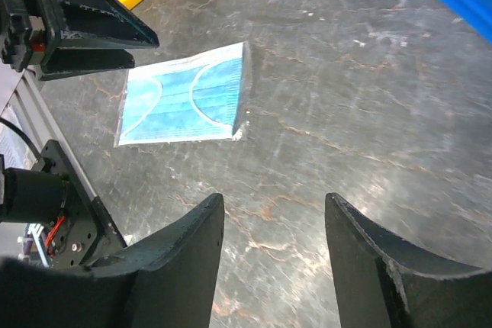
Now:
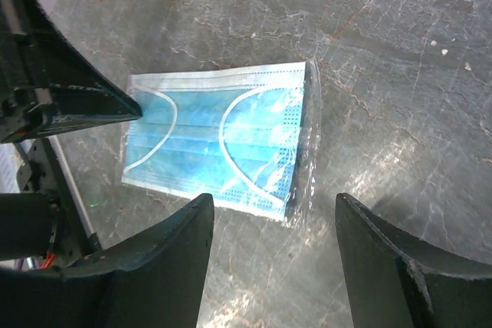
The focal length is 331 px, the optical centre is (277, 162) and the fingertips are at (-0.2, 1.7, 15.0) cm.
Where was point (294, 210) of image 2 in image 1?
[238, 128]
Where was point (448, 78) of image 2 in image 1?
[313, 26]
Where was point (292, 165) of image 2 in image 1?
[236, 103]
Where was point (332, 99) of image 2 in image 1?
[255, 55]
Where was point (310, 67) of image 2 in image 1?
[245, 45]
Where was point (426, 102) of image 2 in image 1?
[304, 41]
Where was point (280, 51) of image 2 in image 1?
[224, 36]
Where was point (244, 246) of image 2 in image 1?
[208, 160]
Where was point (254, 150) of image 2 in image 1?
[213, 100]
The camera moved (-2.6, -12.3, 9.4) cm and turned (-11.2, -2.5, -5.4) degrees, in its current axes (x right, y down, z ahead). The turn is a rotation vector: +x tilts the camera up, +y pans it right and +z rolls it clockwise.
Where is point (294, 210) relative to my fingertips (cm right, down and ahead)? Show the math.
Same point in image 1: (238, 128)
Lens distortion: small
Without the rotation = (238, 128) rotated by (11.2, 2.5, 5.4) degrees = (258, 58)
Disparity in y = 58 - 210 = -152 px
Pixels from centre = 58 - 162 = -104 px
Depth = (focal length * move down - pixels from centre * move ahead) / disparity = (331 * (-12.3) - (-104) * 9.4) / (-152) = (-4071.3 - (-977.6)) / (-152) = -3093.7 / (-152) = 20.4 cm
Right of the camera = (x - centre x) * depth / focal length = (294 - 277) * 20.4 / 331 = 1.0 cm
Down from the camera = (y - centre y) * depth / focal length = (210 - 162) * 20.4 / 331 = 3.0 cm
Offset = (right, down, depth) - fingertips = (1.0, 3.0, 20.4) - (-0.2, 1.7, 15.0) = (1.2, 1.3, 5.4) cm
Between the fingers? no
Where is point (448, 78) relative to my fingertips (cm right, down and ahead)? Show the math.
Same point in image 1: (313, 26)
Lens distortion: small
Without the rotation = (313, 26) rotated by (11.2, 2.5, 5.4) degrees = (350, -53)
Disparity in y = -53 - 78 = -131 px
Pixels from centre = -53 - 162 = -215 px
Depth = (focal length * move down - pixels from centre * move ahead) / disparity = (331 * (-12.3) - (-215) * 9.4) / (-131) = (-4071.3 - (-2021)) / (-131) = -2050.3 / (-131) = 15.7 cm
Right of the camera = (x - centre x) * depth / focal length = (448 - 277) * 15.7 / 331 = 8.1 cm
Down from the camera = (y - centre y) * depth / focal length = (78 - 162) * 15.7 / 331 = -4.0 cm
Offset = (right, down, depth) - fingertips = (8.1, -4.0, 15.7) - (-0.2, 1.7, 15.0) = (8.3, -5.7, 0.7) cm
Between the fingers? no
